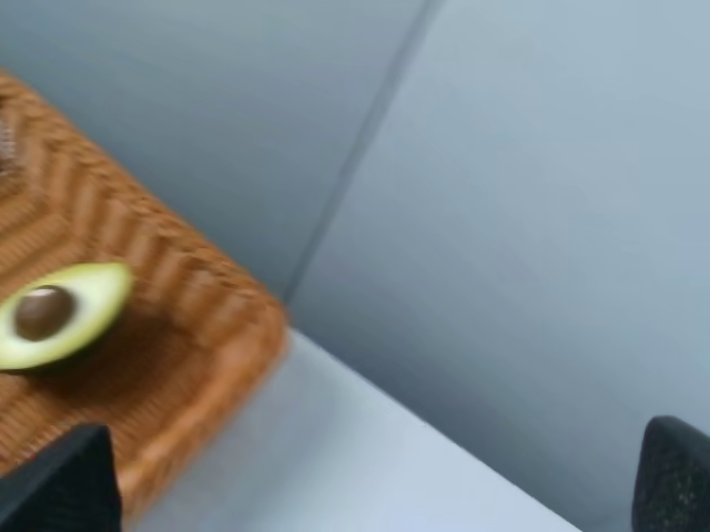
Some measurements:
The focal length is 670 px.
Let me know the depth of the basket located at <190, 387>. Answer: Looks like 0.462 m.
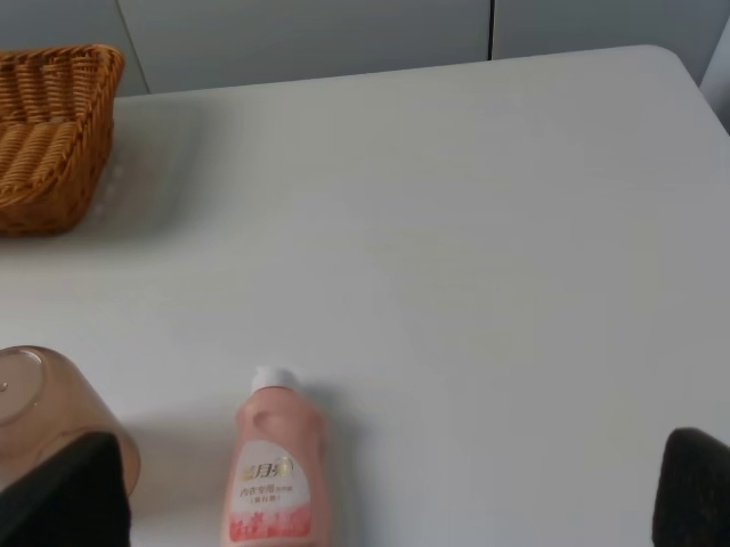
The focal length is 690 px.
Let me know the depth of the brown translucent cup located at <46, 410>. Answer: Looks like 0.331 m.
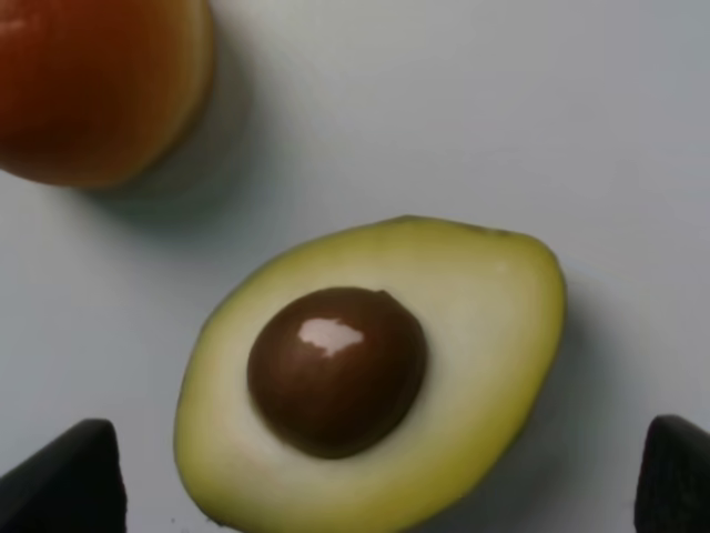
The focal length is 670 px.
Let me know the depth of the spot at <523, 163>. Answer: Looks like 0.176 m.
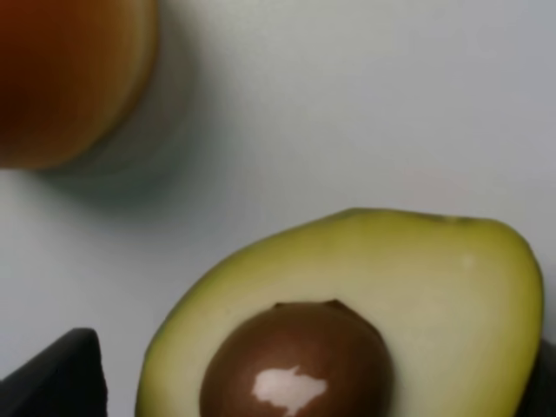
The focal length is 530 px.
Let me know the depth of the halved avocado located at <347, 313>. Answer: Looks like 0.102 m.
